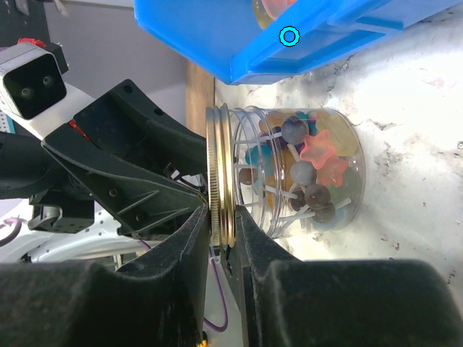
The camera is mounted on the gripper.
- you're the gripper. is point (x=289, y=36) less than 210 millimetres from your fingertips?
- yes
